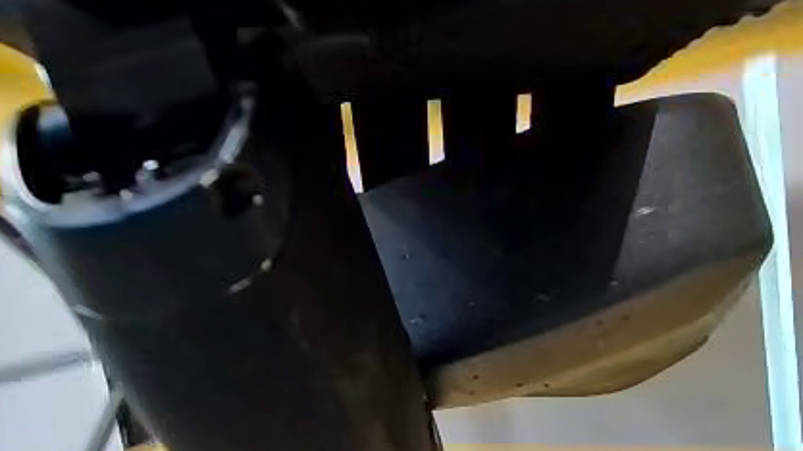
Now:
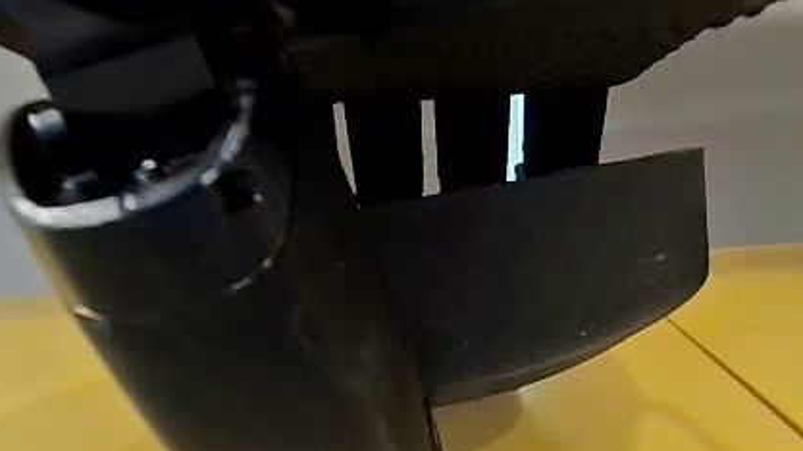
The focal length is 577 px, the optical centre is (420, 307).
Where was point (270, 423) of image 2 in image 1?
on the gripper
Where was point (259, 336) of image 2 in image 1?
on the gripper
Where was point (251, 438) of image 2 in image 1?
on the gripper
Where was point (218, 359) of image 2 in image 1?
on the gripper
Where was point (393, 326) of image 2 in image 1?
on the gripper
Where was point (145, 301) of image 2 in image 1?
on the gripper
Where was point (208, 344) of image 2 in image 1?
on the gripper
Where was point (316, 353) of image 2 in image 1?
on the gripper
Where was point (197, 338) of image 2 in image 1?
on the gripper
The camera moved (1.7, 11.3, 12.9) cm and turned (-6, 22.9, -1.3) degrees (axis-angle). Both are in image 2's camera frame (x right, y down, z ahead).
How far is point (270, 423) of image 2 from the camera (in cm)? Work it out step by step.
In image 1: it moves with the camera, so can't triangulate
Estimated depth: about 6.6 cm
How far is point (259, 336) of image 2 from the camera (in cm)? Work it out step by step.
In image 1: it moves with the camera, so can't triangulate
Estimated depth: about 6.1 cm
